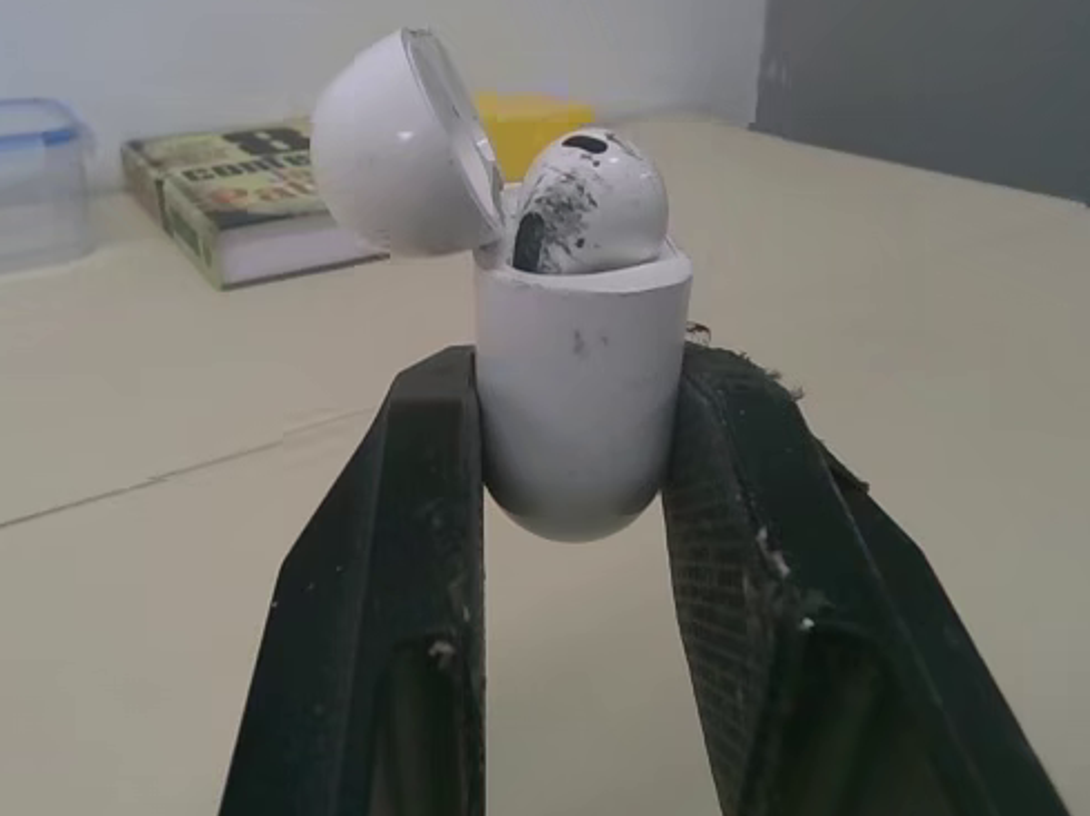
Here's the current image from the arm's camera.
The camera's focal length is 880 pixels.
depth of the lid at column 391, row 146
No need to be exact. 3 inches
Can you estimate how far the earbud case at column 580, row 380 is from the lid at column 391, row 146? No need to be exact. 1 inch
the depth at the earbud case at column 580, row 380? No need to be exact. 3 inches
